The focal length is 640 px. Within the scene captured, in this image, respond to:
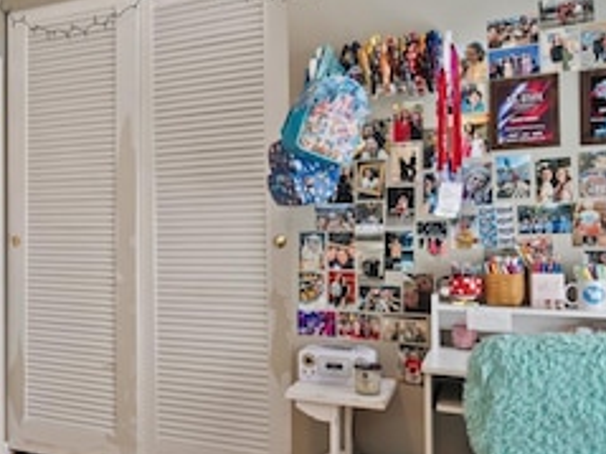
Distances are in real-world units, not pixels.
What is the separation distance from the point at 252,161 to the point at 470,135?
2.82 ft

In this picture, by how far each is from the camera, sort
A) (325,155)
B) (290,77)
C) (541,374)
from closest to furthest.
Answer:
1. (541,374)
2. (325,155)
3. (290,77)

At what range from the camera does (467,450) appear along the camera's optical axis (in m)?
2.67

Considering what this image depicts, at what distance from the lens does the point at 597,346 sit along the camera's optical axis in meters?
2.01

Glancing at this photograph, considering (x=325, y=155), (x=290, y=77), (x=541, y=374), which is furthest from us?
(x=290, y=77)

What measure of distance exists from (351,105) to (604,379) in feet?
3.76

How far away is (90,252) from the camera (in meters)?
3.10

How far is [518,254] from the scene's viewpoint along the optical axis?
8.78ft

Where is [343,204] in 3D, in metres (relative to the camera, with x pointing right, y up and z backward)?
(0.12, 0.10, -2.84)

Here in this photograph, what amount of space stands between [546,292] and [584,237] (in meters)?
0.23

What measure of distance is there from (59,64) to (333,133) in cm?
157

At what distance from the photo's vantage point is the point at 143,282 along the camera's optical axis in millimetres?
3048

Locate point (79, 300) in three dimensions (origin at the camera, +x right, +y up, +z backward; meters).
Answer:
(-1.14, -0.38, -3.11)

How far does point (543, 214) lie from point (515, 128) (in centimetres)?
33

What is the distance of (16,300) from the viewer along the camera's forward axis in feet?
10.3

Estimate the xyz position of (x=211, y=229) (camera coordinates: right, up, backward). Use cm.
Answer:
(-45, -1, -300)

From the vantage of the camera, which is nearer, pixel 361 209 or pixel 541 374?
pixel 541 374

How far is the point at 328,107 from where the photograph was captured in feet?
8.08

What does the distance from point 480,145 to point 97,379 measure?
199cm

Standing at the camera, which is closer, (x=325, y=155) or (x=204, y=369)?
(x=325, y=155)

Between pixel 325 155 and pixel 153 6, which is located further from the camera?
pixel 153 6

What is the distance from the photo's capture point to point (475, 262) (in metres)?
2.72

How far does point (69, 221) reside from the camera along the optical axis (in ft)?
10.2
